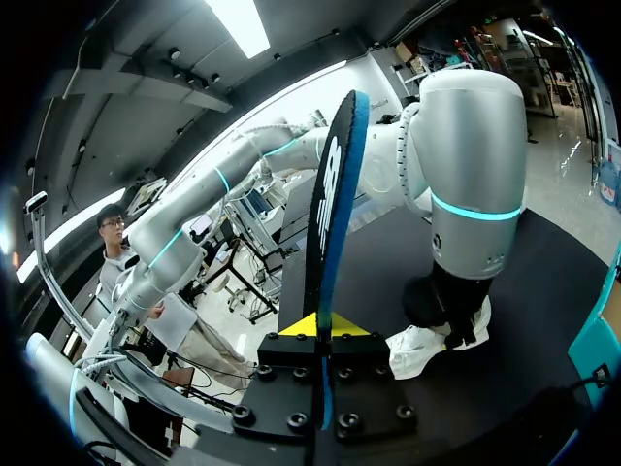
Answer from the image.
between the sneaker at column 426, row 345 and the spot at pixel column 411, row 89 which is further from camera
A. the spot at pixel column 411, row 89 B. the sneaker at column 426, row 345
A. the spot at pixel column 411, row 89

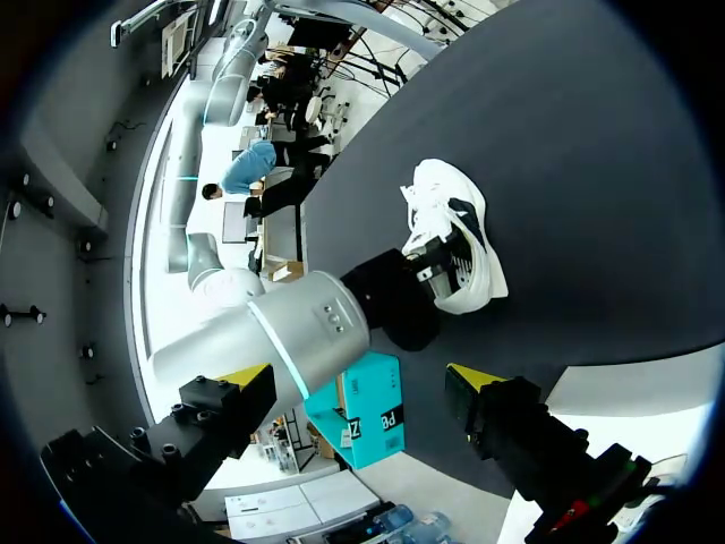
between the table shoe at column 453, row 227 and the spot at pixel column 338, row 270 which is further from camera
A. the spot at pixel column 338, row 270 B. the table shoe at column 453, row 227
A. the spot at pixel column 338, row 270

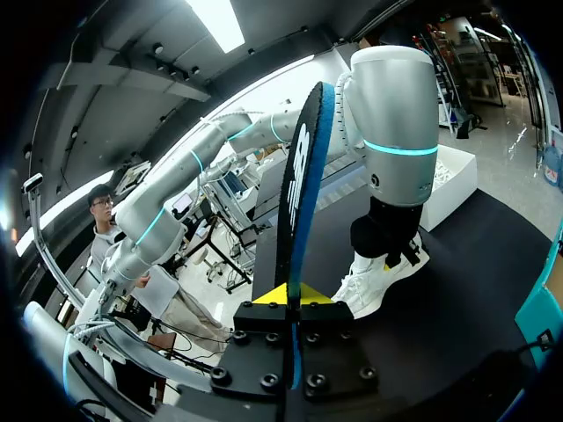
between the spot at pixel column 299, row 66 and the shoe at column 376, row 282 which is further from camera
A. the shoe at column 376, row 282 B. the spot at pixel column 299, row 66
B. the spot at pixel column 299, row 66

